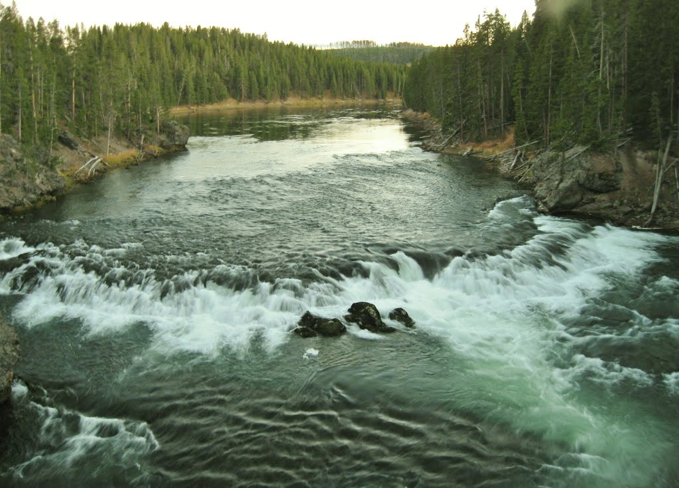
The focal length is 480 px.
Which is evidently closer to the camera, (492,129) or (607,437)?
(607,437)

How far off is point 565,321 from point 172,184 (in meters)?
37.1

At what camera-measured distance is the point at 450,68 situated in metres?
72.9

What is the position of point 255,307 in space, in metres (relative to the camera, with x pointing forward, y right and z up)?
(20.88, -3.64, -2.76)

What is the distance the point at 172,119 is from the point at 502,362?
244ft

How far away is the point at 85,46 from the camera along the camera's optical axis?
2537 inches

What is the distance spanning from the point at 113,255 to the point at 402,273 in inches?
607

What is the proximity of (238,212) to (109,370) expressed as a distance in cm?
1932

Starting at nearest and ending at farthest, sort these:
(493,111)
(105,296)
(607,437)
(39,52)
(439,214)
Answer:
1. (607,437)
2. (105,296)
3. (439,214)
4. (39,52)
5. (493,111)

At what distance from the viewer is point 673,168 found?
3347cm

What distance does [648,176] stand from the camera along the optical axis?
34562mm

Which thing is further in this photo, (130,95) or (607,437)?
(130,95)

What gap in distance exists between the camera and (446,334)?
19.1 metres

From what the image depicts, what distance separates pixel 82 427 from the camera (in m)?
13.9

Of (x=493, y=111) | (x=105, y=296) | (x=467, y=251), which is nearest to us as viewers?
(x=105, y=296)

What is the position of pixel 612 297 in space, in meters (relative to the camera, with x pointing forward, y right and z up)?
(22.09, 12.53, -2.44)

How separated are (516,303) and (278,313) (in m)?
10.7

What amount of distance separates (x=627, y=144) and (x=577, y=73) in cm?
878

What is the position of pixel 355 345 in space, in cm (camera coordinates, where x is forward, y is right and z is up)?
(1827, 59, -385)

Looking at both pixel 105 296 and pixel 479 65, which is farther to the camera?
pixel 479 65

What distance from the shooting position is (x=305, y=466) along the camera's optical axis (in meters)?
12.3

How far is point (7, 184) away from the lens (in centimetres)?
3622

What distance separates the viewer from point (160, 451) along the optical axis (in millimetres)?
12844
